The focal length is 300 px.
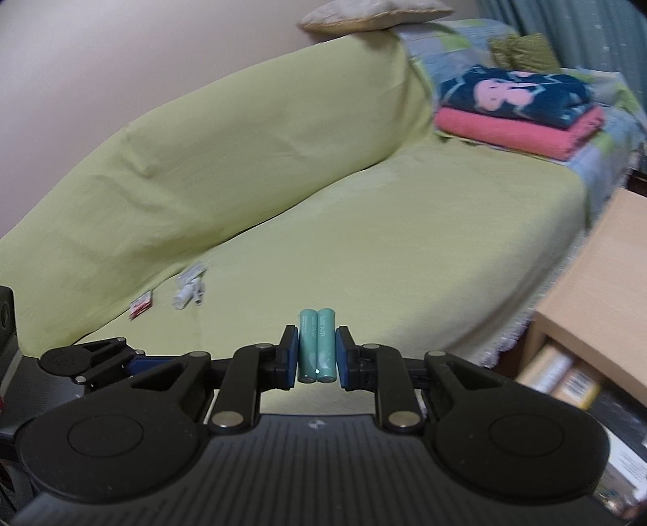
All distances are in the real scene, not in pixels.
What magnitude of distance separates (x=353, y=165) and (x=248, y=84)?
39.8 centimetres

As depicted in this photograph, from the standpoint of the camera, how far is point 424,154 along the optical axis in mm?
835

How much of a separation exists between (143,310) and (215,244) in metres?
0.291

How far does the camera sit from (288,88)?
29.78 inches

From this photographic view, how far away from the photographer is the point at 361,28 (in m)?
0.743

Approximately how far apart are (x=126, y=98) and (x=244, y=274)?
0.778 m

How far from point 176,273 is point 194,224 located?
158 millimetres

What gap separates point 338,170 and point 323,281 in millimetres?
465

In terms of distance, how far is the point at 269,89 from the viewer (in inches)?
29.26

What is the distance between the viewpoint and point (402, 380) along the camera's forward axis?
7.7 centimetres

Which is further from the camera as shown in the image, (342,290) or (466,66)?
(466,66)

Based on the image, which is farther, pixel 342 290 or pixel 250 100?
pixel 250 100

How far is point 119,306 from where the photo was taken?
74.6 centimetres

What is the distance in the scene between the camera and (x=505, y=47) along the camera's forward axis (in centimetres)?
82.4

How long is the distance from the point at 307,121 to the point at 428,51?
542 millimetres

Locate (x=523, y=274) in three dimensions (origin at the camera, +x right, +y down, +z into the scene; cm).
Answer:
(34.4, 1.5, 45.1)

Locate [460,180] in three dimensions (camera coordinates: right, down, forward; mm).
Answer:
(309, -196, 633)

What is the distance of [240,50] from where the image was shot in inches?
33.58

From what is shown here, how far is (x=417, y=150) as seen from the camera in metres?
0.892

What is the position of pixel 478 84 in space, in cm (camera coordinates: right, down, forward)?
(45.8, -54.4, 71.1)

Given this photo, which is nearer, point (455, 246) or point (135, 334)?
point (455, 246)
